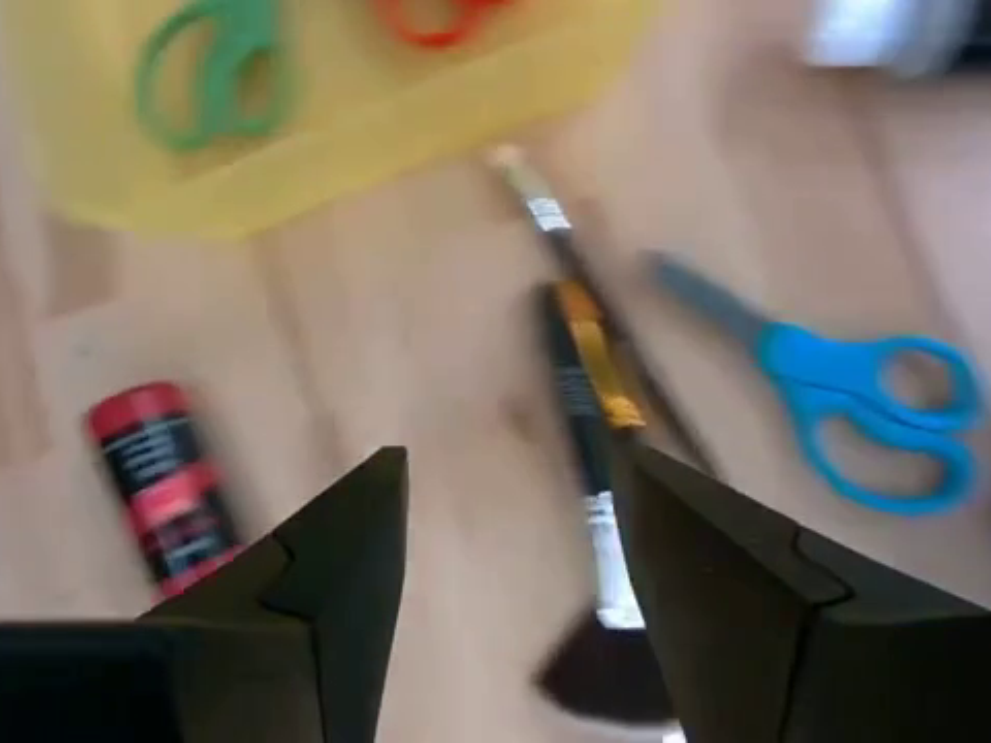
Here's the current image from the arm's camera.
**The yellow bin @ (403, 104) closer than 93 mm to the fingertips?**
no

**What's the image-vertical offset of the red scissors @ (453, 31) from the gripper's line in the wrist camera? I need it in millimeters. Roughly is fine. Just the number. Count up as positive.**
84

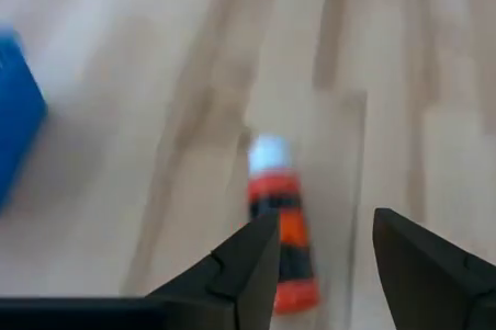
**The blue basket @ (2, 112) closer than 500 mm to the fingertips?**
yes

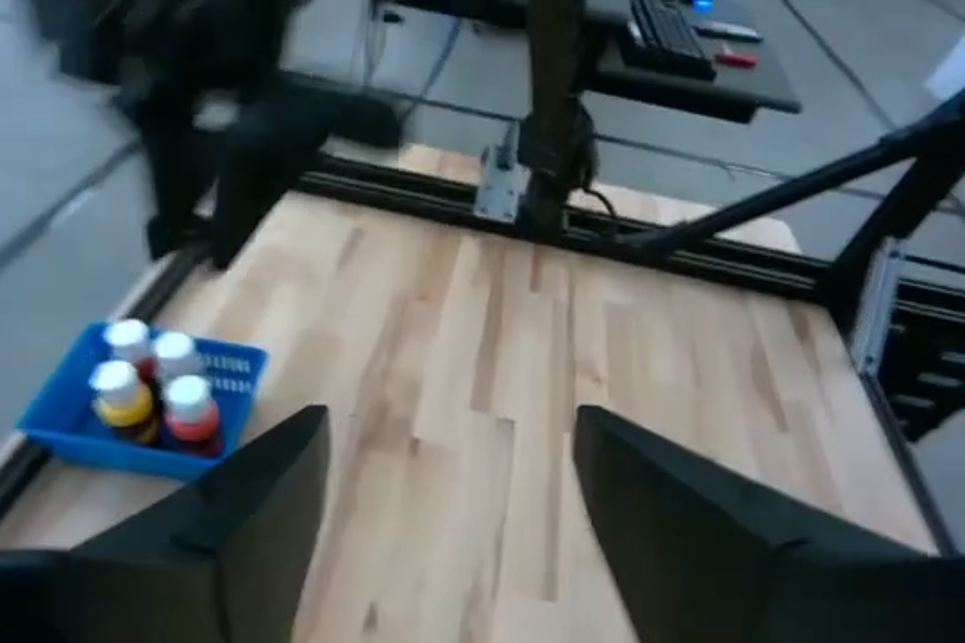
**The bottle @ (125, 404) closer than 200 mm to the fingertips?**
no

